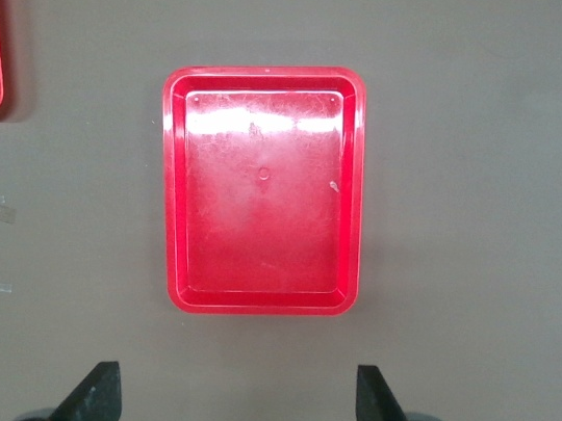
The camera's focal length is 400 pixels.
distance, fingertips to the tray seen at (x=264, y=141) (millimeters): 431
